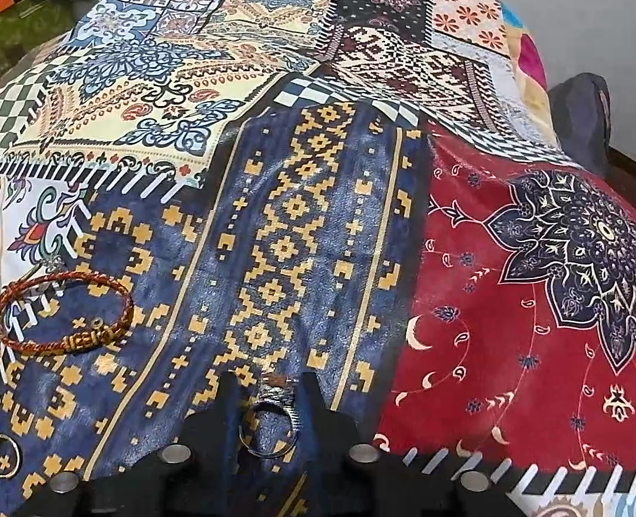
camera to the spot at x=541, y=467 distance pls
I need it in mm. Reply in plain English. Looking through the camera, the spot at x=541, y=467 is about 70 mm away.
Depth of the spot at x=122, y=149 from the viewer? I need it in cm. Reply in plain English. From the lens, the spot at x=122, y=149 is about 15.2 cm away.
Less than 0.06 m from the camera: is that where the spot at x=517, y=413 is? No
